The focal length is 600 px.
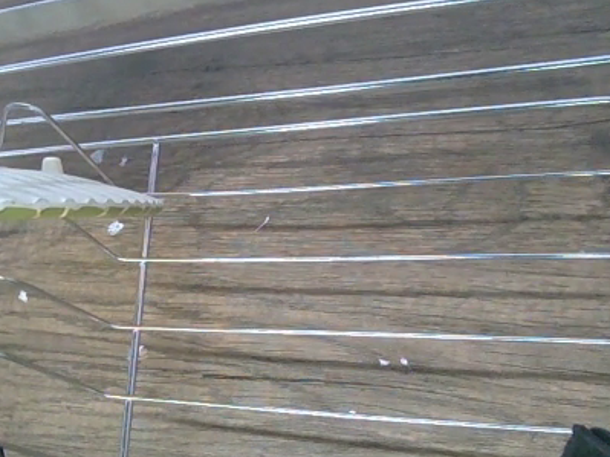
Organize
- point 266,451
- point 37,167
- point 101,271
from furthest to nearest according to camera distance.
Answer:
point 37,167 → point 101,271 → point 266,451

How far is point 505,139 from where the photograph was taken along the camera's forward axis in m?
0.26

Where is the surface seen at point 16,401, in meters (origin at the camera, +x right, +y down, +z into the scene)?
(-0.147, 0.088, 0.291)

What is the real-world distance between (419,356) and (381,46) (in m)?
0.14

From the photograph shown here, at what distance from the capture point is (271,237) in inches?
10.89

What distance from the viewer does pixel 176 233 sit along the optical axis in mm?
291

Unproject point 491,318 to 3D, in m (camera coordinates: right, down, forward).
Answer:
(0.074, 0.036, 0.241)

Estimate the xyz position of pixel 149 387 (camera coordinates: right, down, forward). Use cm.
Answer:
(-7.3, 7.5, 27.4)

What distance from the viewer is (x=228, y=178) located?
29.1 centimetres

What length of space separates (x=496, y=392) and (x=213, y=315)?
0.413 feet

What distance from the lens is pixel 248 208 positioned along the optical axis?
0.931 feet

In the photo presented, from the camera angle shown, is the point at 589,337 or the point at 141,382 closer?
the point at 589,337

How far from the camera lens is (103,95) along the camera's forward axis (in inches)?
12.89

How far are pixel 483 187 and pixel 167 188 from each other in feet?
0.50

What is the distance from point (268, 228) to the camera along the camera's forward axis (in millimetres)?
278

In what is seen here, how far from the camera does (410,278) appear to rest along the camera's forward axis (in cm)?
25.4

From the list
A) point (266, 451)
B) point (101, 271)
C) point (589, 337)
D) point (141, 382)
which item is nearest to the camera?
point (589, 337)

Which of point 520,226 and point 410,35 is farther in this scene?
point 410,35

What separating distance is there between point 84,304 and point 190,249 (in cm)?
6.3

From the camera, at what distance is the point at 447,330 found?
24.4 centimetres

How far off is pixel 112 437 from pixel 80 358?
4.3 cm

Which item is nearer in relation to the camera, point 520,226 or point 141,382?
point 520,226

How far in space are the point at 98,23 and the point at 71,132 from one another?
6.8cm
